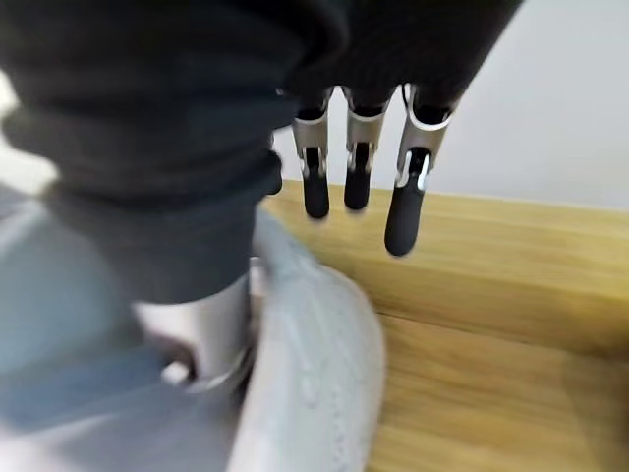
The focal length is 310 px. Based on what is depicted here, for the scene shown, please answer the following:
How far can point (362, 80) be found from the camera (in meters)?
0.07

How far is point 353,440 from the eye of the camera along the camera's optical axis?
72 mm

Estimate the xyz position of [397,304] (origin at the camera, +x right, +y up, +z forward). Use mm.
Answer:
(53, -29, 169)

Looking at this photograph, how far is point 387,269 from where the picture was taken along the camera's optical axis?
0.16 meters

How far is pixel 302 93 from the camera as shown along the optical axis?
0.237 feet

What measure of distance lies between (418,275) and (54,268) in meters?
0.15

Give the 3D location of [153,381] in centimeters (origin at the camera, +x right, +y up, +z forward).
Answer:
(-3.6, -3.2, 7.5)

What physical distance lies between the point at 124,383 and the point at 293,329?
0.04 meters

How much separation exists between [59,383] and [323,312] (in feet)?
0.21

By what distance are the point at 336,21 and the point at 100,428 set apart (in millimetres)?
86

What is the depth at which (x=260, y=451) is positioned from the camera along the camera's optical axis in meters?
0.06

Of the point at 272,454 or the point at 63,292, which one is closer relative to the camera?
the point at 272,454

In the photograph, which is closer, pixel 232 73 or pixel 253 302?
pixel 232 73

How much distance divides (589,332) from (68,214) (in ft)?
0.63

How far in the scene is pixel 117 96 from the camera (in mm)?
41

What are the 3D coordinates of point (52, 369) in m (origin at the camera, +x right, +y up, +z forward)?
(-0.059, -0.028, 0.073)

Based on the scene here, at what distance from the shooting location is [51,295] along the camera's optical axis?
0.269 ft

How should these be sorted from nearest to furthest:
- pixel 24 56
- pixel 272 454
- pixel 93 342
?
pixel 24 56
pixel 272 454
pixel 93 342

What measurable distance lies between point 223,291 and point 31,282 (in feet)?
0.19

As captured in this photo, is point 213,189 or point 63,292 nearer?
point 213,189

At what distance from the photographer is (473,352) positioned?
0.489 ft

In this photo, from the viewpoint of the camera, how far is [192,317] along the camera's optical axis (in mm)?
63

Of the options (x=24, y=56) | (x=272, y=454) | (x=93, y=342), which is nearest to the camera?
(x=24, y=56)
